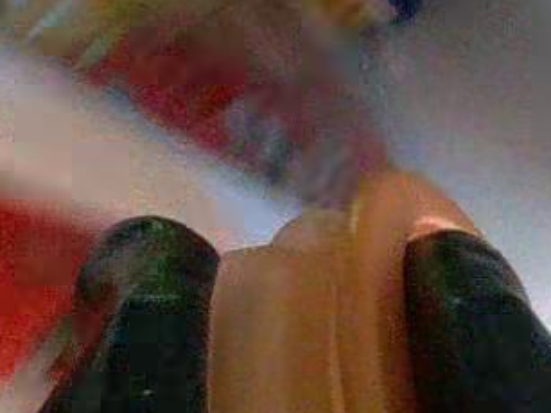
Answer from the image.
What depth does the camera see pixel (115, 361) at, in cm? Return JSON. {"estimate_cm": 6.5}
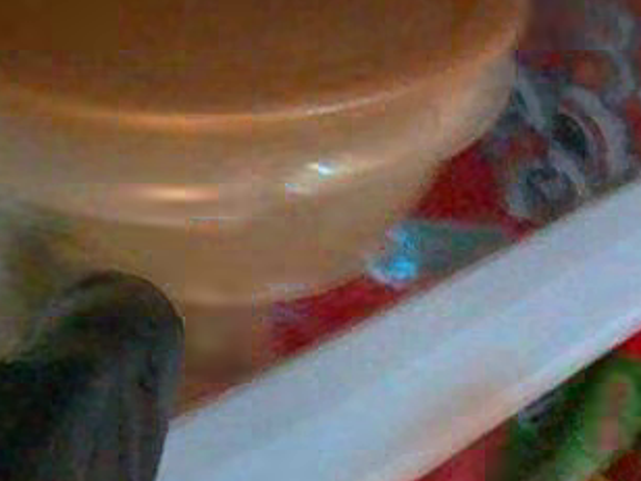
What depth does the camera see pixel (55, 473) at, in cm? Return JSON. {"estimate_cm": 6.5}
